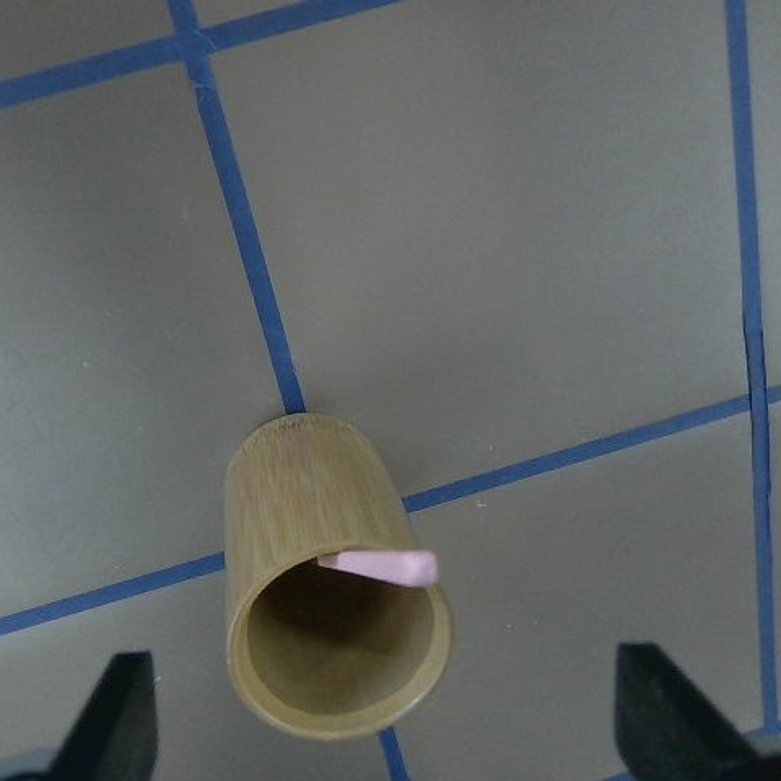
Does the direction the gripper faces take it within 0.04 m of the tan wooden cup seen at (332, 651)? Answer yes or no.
no
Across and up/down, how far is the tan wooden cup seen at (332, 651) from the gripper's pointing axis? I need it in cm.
left by 0.9 cm; down by 6.8 cm
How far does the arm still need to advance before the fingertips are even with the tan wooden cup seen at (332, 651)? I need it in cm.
about 14.9 cm
